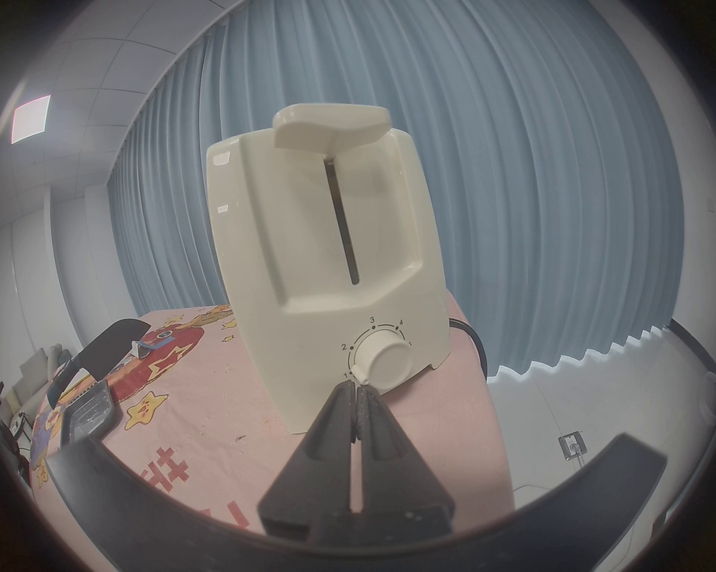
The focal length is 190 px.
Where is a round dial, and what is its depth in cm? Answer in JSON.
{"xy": [382, 355], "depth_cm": 8.5}
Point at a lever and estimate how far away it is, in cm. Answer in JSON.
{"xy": [333, 126], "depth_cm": 5.5}
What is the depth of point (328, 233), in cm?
8.7
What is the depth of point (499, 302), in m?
0.728
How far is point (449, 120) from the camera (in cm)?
55.3
